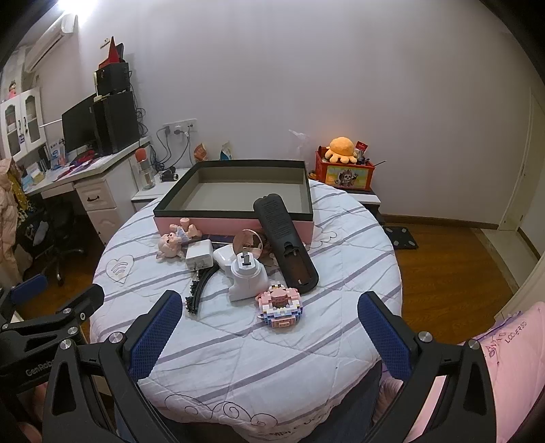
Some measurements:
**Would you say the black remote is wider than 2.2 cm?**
yep

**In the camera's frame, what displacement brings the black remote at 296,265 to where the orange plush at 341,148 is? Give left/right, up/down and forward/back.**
37.1 cm to the right, 52.1 cm up and 77.9 cm forward

